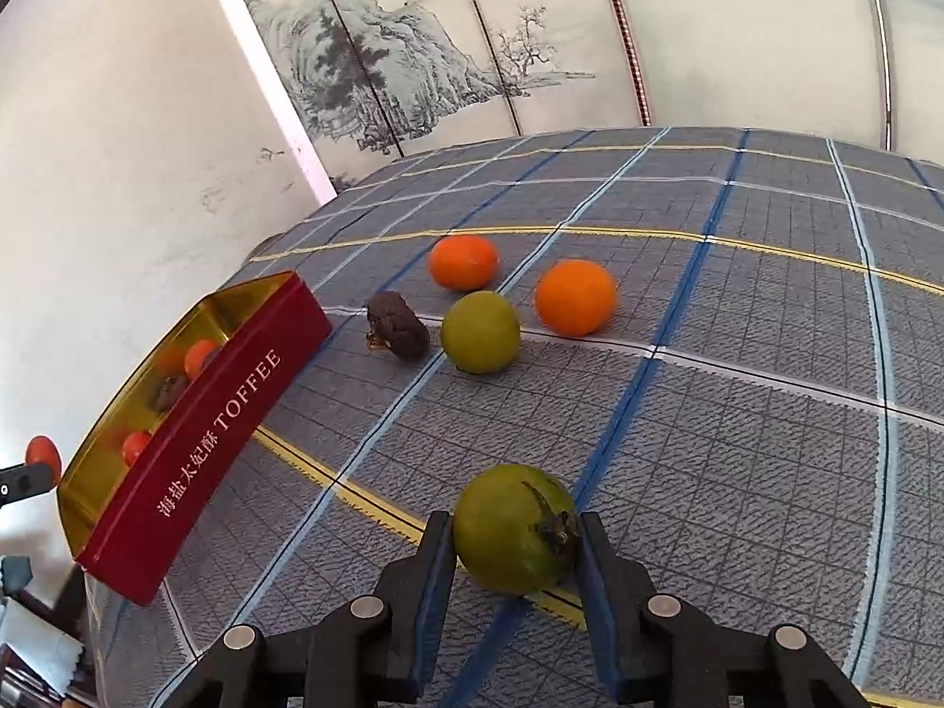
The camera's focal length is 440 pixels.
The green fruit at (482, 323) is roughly 0.03 meters across.
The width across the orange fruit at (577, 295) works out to 0.04 meters.
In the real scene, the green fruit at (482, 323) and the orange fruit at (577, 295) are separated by 0.04 meters, point to point.
